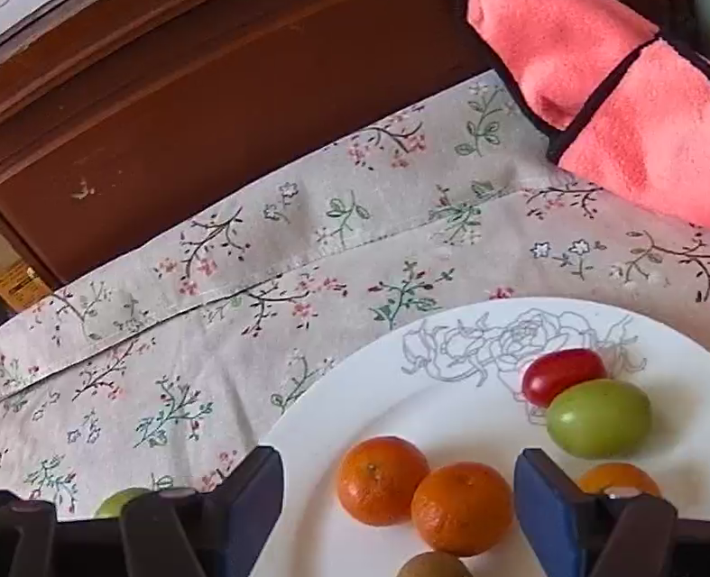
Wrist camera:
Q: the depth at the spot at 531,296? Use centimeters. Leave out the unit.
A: 28.0
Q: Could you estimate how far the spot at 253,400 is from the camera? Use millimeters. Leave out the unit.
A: 319
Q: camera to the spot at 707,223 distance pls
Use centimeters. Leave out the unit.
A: 28.1
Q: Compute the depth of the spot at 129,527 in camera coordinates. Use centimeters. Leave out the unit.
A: 8.3
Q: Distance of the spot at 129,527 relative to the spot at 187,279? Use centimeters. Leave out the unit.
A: 31.5
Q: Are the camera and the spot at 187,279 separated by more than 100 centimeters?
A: no
